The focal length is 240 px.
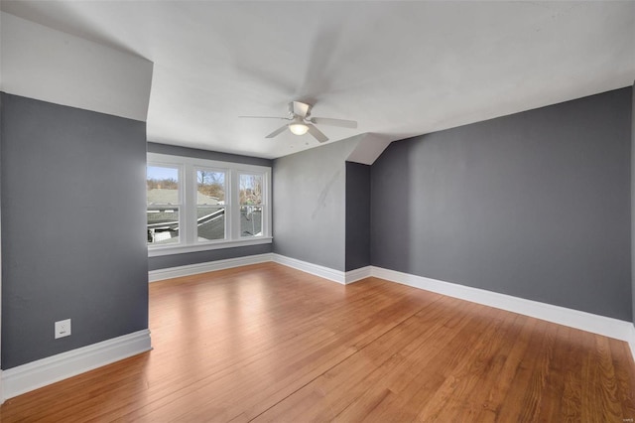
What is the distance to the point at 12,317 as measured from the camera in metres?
1.73

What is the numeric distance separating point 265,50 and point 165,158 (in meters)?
3.65

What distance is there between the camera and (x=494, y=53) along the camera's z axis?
1835 millimetres

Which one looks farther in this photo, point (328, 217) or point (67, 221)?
point (328, 217)

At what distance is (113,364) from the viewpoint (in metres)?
2.06

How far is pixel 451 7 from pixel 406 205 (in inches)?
121

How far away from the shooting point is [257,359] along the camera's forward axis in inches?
84.4

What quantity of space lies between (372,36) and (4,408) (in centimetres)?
346

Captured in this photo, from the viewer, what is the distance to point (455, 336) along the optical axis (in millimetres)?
2553

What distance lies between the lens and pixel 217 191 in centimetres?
526

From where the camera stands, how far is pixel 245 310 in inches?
124

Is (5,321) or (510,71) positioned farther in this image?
(510,71)

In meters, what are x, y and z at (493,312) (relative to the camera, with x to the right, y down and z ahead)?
(2.23, 1.28, 3.10)

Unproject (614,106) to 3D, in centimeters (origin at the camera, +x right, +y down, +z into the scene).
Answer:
(303, -107, 249)

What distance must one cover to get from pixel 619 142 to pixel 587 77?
33.0 inches

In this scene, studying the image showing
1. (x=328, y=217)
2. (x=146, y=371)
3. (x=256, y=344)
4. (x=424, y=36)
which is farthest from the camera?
(x=328, y=217)

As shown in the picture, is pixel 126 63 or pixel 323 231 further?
pixel 323 231

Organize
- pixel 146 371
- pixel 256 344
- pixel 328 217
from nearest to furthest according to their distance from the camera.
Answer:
1. pixel 146 371
2. pixel 256 344
3. pixel 328 217

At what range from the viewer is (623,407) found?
1.63 m

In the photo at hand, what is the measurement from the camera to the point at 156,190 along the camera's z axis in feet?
14.8

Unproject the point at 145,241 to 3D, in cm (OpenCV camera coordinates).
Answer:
(-161, 28, 228)

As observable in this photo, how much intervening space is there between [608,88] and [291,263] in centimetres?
515

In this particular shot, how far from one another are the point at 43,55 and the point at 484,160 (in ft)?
14.6
